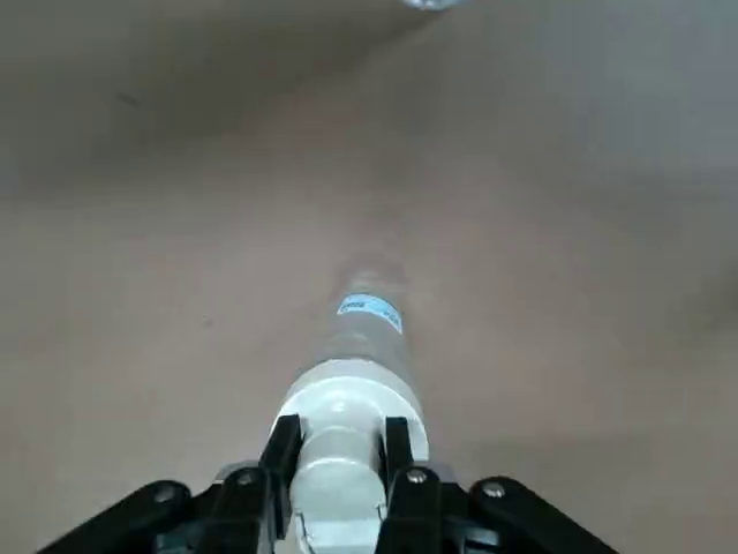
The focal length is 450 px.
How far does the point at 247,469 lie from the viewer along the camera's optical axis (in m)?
0.112

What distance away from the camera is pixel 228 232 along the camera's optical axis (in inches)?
15.58

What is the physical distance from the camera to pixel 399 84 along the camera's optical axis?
0.376 m

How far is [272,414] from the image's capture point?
16.56 inches

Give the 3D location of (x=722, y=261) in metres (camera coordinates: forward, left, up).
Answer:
(0.396, -0.314, 0.016)

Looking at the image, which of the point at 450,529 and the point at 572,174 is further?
the point at 572,174

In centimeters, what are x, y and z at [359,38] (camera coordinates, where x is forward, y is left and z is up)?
(37.1, 0.9, 20.1)

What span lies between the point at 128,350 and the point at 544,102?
1.420 ft

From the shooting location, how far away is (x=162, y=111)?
0.381 m

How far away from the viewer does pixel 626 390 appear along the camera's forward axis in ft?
1.358

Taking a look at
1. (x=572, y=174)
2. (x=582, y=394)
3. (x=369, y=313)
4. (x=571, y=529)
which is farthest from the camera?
(x=582, y=394)

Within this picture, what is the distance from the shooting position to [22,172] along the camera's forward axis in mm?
390

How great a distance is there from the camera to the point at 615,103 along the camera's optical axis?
37.7 centimetres

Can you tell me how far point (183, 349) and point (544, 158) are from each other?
366 millimetres

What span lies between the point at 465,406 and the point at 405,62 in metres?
0.310

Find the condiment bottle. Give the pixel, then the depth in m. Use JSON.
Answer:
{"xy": [363, 330], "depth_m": 0.239}

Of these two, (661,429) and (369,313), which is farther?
(661,429)

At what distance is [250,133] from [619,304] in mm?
361
